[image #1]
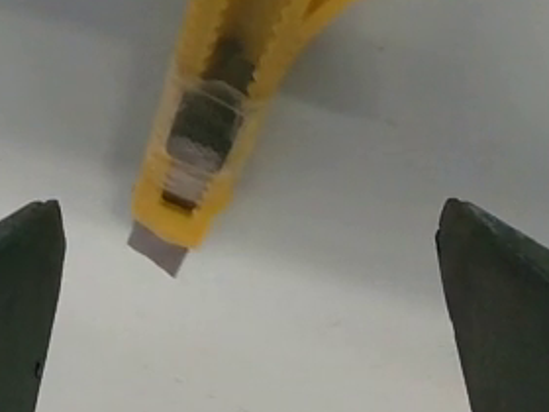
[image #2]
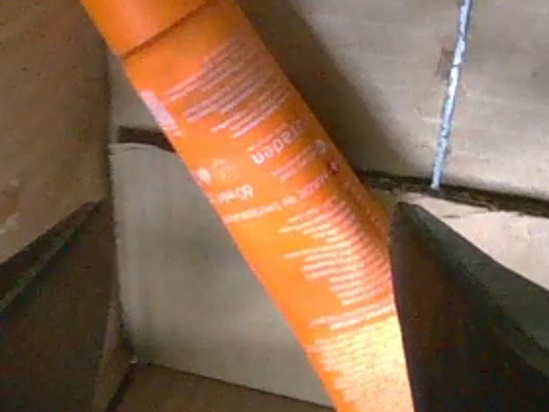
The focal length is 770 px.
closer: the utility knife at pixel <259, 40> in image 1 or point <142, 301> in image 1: The utility knife at pixel <259, 40> in image 1.
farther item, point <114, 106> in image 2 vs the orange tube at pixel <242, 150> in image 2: Point <114, 106> in image 2.
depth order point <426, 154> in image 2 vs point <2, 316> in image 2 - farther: Point <426, 154> in image 2.
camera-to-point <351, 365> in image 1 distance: 273 mm.
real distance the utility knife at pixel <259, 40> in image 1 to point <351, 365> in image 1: 154 mm.
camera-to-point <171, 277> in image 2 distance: 261 mm.
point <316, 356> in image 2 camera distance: 228 mm.
